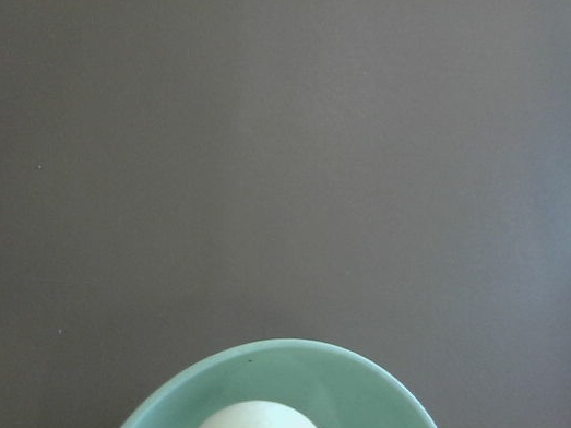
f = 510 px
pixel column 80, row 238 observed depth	23.1 centimetres
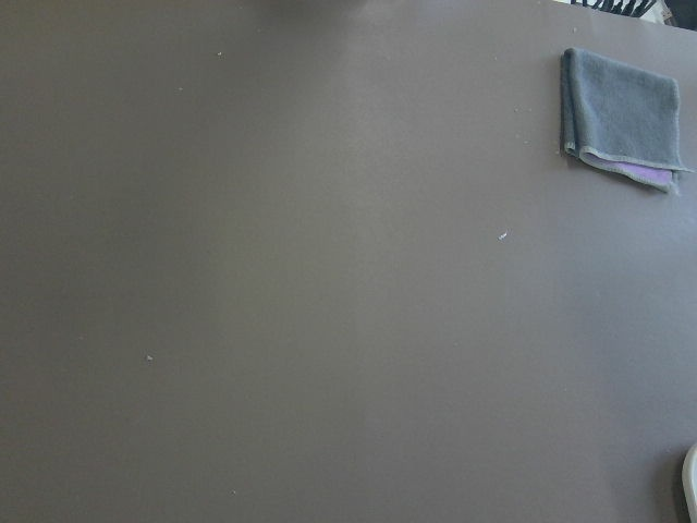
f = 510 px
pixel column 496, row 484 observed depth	34.6 centimetres
